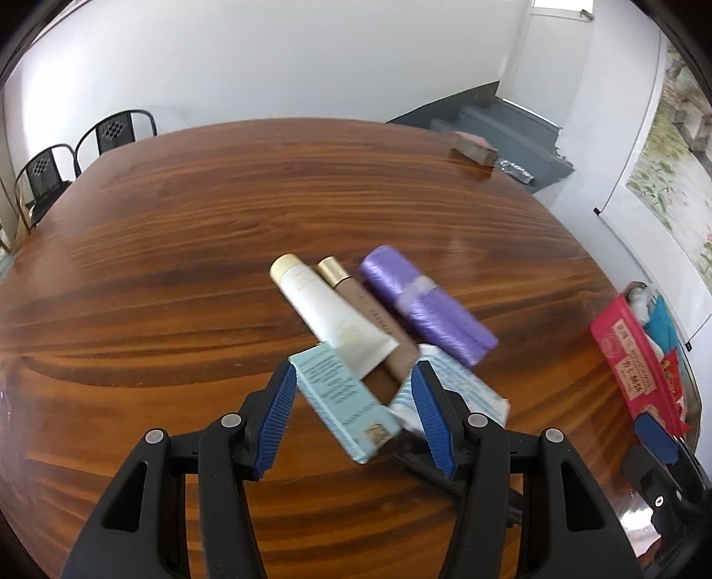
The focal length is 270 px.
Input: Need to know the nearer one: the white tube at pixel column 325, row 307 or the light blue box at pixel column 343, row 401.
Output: light blue box
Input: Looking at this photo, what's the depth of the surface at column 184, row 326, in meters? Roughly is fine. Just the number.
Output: 0.17
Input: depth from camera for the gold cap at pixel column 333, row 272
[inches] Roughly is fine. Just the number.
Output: 8
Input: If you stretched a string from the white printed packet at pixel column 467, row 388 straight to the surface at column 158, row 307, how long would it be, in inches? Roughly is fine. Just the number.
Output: 9
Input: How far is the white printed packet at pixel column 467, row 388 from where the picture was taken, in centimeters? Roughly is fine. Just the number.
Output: 14
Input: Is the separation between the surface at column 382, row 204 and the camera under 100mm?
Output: No.
